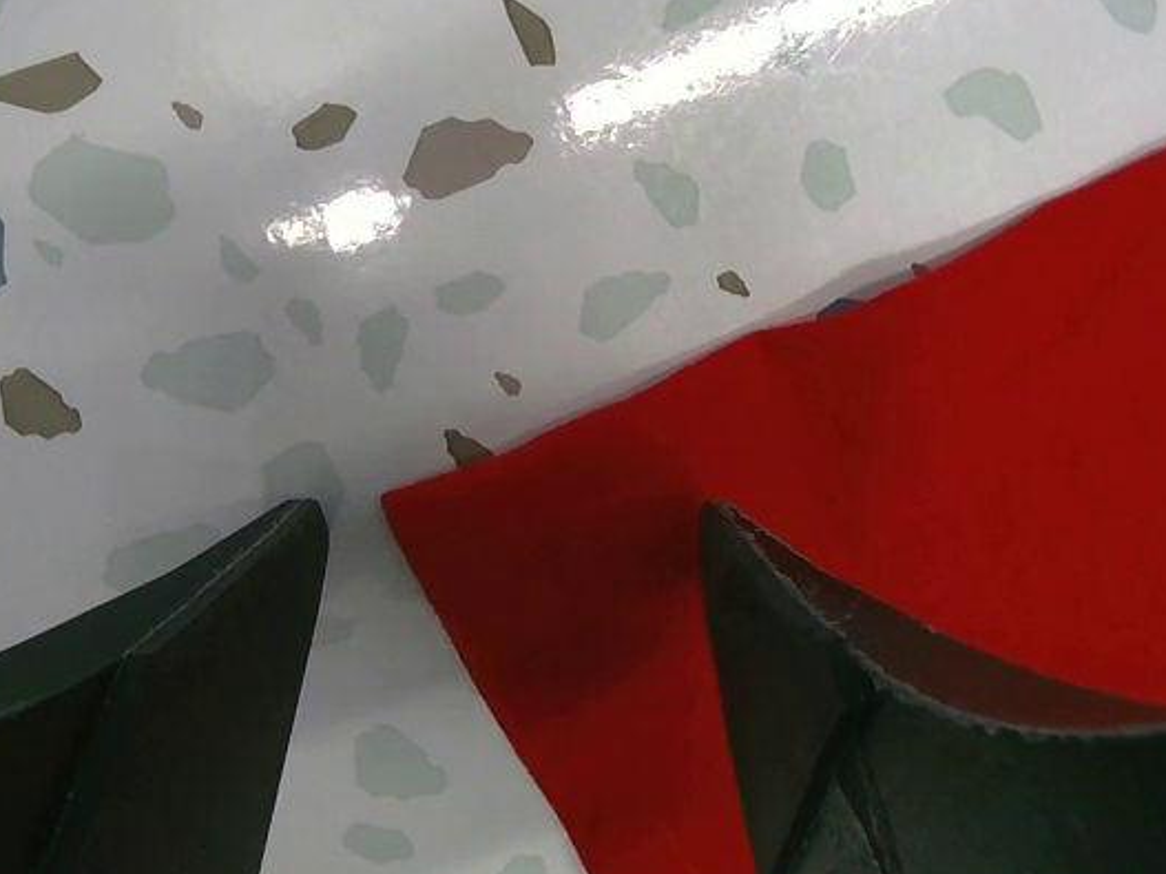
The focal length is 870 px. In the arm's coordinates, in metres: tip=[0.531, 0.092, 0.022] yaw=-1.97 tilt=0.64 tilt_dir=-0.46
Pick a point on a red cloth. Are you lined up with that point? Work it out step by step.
Red cloth: at (1007, 445)
Spot straight below the gripper: (508, 503)
Error right in the picture ≈ 0.094 m
Error up in the picture ≈ 0.009 m
Picture right, in the arm's axes = (cos(yaw), sin(yaw)) = (cos(-1.97), sin(-1.97)) = (-0.389, -0.921)
Picture up, in the arm's axes = (-sin(yaw), cos(yaw)) = (0.921, -0.389)
Move = error right * picture right + error up * picture up = 0.094 * (-0.389, -0.921) + 0.009 * (0.921, -0.389) = (-0.028, -0.090) m
New position = tip + move = (0.531, 0.092) + (-0.028, -0.090) = (0.503, 0.002) m
Distance to move = sqrt((-0.028)^2 + (-0.090)^2) = 0.094 m
Lined up (within 0.02 m)? 0.094 >= 0.02, so no
